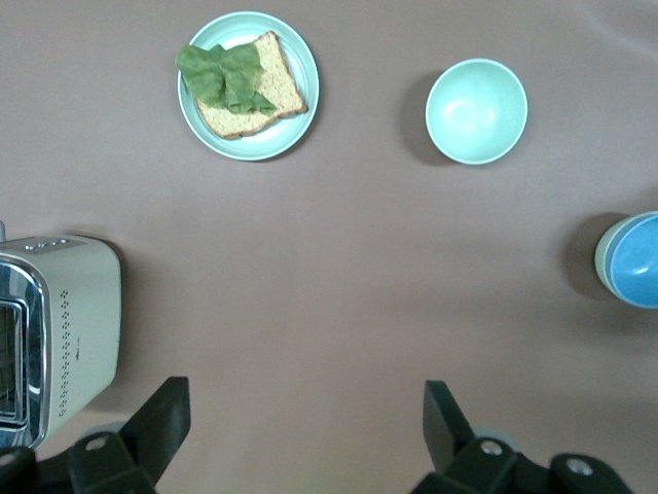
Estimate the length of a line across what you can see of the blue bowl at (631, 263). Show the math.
True size ≈ 11.7 cm
Opposite edges: (631, 221), (631, 304)
Size in the image = 304 - 221 = 83 px
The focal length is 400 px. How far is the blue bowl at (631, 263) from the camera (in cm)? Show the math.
Depth = focal length × true size / size in the image = 400 × 11.7 / 83 = 56.4 cm
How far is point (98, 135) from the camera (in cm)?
59.4
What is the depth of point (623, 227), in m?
0.544
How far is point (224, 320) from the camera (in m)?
0.635
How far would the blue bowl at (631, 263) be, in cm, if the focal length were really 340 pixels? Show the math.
Depth = focal length × true size / size in the image = 340 × 11.7 / 83 = 47.9 cm
